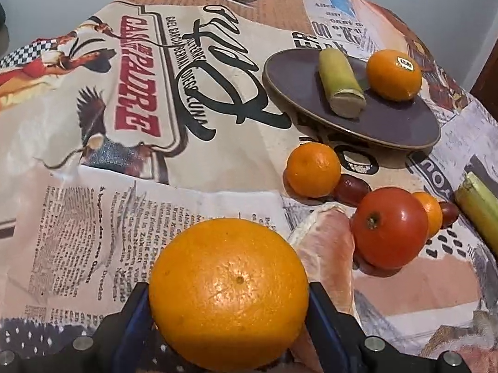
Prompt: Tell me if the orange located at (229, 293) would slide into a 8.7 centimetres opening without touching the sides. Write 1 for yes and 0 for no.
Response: 1

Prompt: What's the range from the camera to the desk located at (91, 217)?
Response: 15.5 centimetres

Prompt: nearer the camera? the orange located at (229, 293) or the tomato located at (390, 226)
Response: the orange

